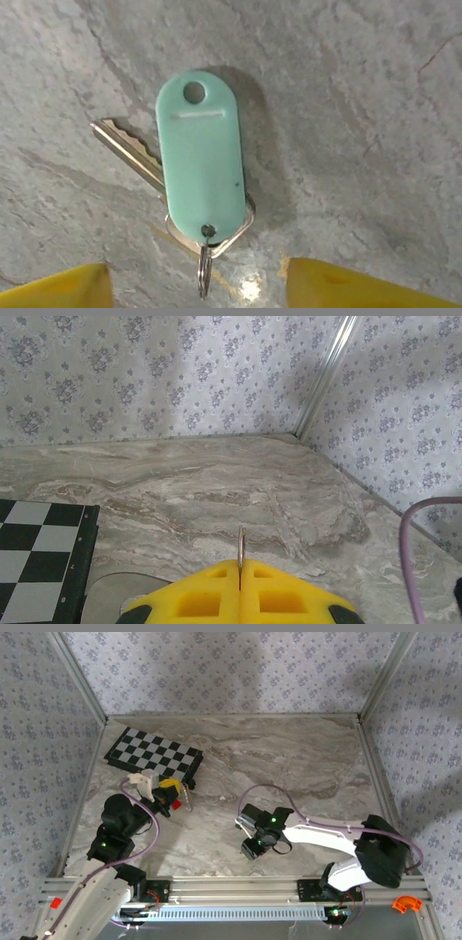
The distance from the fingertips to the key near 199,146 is 36 mm.
